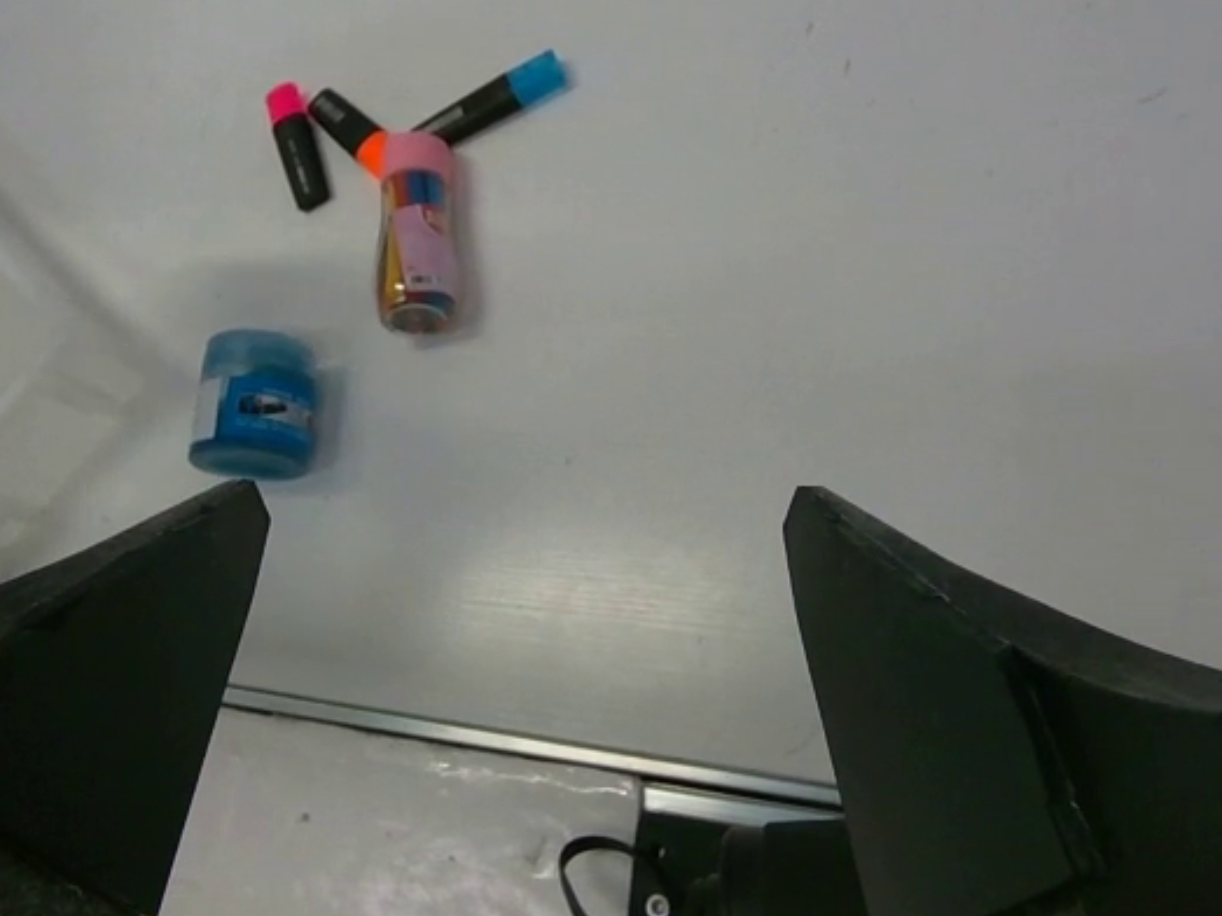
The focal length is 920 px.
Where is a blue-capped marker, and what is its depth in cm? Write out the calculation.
Pixel: (538, 78)
Endpoints: (434, 132), (561, 66)
Apparent span = sqrt((561 - 434)^2 + (132 - 66)^2) = 143 px
True span ≈ 8.9 cm
Distance = focal length * true span / apparent span = 920 * 8.9 / 143 = 57.3 cm
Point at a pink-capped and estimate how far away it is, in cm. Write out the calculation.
Pixel: (407, 148)
Endpoints: (385, 152), (452, 157)
Apparent span = sqrt((452 - 385)^2 + (157 - 152)^2) = 67 px
True span ≈ 4.0 cm
Distance = focal length * true span / apparent span = 920 * 4.0 / 67 = 54.9 cm
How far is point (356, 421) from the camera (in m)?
0.536
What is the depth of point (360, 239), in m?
0.585
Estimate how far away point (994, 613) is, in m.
0.090
